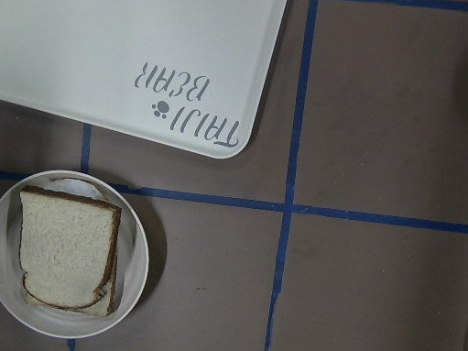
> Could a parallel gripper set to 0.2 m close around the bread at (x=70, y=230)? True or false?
True.
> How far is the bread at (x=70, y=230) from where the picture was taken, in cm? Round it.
48 cm.
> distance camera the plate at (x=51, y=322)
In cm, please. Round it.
52 cm.
